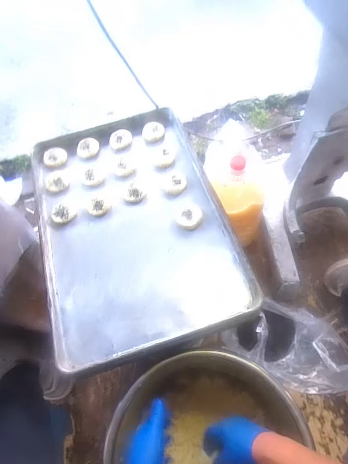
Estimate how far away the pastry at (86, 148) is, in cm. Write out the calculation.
Edge pixels: (76, 148), (99, 148)
Physical size ~ 6.0 cm
Apparent size = 99 - 76 = 23 px
Focal length ~ 320 px
Distance = focal length * physical size / apparent size = 320 * 6.0 / 23 = 83.5 cm
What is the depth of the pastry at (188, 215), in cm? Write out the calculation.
Edge pixels: (174, 217), (203, 217)
Physical size ~ 6.3 cm
Apparent size = 203 - 174 = 29 px
Distance = focal length * physical size / apparent size = 320 * 6.3 / 29 = 69.5 cm
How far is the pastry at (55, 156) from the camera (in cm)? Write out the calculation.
Edge pixels: (42, 157), (67, 157)
Physical size ~ 6.4 cm
Apparent size = 67 - 42 = 25 px
Distance = focal length * physical size / apparent size = 320 * 6.4 / 25 = 81.9 cm
